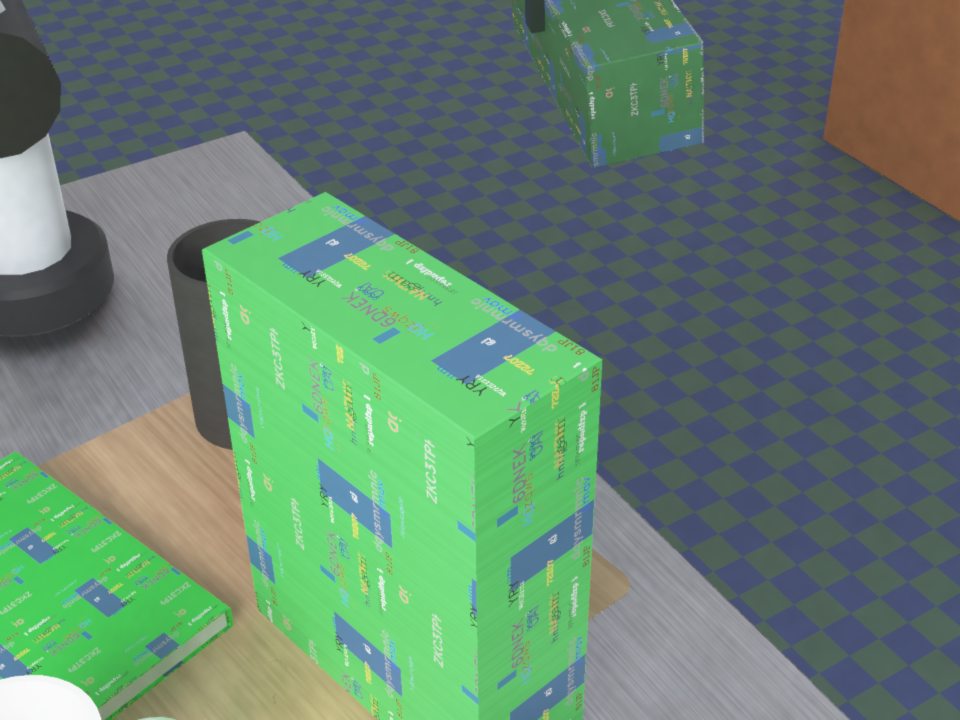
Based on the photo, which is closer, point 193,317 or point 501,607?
point 501,607

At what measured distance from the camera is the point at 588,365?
1.727ft

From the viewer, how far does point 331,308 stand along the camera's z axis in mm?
555

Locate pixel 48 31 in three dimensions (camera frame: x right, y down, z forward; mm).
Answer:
(-990, -754, 3298)

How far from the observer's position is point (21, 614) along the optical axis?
706 mm

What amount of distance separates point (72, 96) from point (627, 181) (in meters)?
1.203

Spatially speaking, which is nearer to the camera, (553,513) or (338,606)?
(553,513)

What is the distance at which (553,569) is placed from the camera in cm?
57.6

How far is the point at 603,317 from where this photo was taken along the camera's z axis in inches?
94.91

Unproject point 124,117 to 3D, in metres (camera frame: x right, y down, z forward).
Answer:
(-0.735, -0.502, 2.973)

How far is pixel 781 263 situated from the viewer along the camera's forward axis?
253.1 centimetres

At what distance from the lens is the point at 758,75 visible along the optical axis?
3.094m

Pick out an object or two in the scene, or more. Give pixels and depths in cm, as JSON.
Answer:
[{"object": "box", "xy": [621, 74], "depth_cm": 91.4}]

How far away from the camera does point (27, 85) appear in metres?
0.819

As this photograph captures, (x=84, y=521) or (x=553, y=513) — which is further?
(x=84, y=521)

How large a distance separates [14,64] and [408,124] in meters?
2.156

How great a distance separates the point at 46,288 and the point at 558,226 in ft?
5.908

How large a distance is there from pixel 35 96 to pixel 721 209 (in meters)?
1.982
